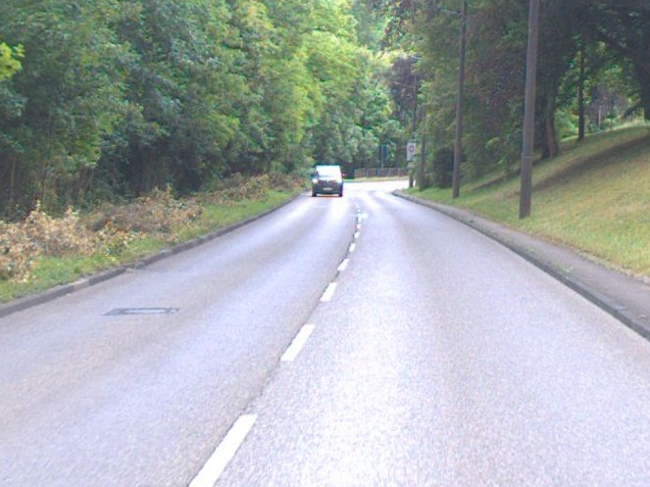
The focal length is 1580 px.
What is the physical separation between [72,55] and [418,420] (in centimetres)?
2188

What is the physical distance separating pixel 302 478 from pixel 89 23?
23848 millimetres

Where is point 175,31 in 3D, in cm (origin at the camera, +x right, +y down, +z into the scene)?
(-413, -563, 4451)

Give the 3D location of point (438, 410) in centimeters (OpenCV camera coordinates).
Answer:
(74, 104, 1037)

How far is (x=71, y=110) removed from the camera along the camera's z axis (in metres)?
31.8

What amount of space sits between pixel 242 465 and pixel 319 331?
719 cm

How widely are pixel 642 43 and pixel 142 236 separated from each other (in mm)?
35863

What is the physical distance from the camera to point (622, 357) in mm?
13309

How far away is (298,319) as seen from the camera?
55.2 ft

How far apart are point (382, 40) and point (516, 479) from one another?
53.3 m

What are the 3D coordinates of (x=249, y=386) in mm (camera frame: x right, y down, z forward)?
(-538, 982, 11587)

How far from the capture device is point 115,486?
26.1 ft

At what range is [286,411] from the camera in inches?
411

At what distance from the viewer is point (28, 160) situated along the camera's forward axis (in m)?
33.3

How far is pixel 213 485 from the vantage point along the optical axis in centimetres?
793

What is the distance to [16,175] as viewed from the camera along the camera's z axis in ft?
108

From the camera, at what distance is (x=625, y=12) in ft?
193
